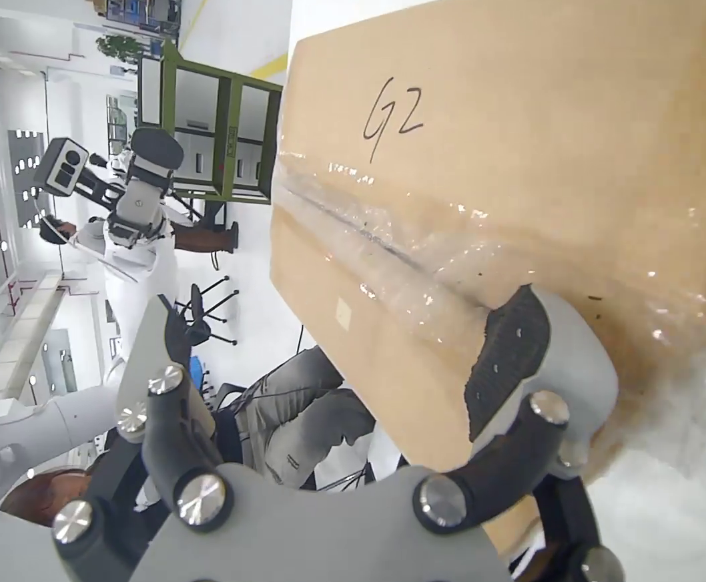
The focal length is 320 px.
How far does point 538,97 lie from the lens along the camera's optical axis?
112 millimetres

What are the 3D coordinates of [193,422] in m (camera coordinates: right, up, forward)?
(-0.039, -0.032, 0.077)

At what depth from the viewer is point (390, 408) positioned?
0.209 m

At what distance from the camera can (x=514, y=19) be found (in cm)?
11.6

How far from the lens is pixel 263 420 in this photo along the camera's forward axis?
1069mm

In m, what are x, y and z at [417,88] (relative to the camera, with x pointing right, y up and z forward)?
(0.033, 0.104, 0.157)

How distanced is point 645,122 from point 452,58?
88 mm

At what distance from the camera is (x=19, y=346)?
4.530 m

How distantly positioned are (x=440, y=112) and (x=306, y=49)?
6.76 inches

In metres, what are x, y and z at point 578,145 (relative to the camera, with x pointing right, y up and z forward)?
(0.076, 0.049, 0.103)

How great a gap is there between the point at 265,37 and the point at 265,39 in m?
0.014

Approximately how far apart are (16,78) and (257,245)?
18.284 feet

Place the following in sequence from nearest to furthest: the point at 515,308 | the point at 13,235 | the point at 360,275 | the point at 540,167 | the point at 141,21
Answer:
the point at 515,308
the point at 540,167
the point at 360,275
the point at 141,21
the point at 13,235

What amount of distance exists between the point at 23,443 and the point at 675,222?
2.455ft

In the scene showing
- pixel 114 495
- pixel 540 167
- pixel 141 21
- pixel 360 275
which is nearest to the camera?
pixel 114 495

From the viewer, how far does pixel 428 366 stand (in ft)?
0.572

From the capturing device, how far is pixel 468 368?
0.495 ft

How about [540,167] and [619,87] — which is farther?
[540,167]

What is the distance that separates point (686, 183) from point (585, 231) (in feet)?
0.094

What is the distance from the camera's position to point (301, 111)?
25.6 centimetres

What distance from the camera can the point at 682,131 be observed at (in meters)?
0.082

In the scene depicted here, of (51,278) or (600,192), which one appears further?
(51,278)

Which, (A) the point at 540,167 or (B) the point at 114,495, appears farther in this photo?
(A) the point at 540,167
